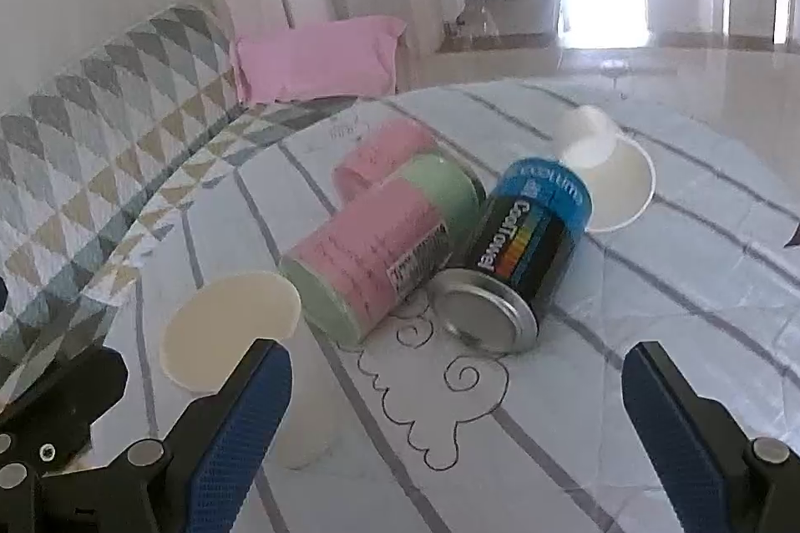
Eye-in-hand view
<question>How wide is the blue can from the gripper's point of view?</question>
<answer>5.4 cm or so.</answer>
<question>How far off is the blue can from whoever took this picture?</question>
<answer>Its depth is about 25.3 cm.</answer>
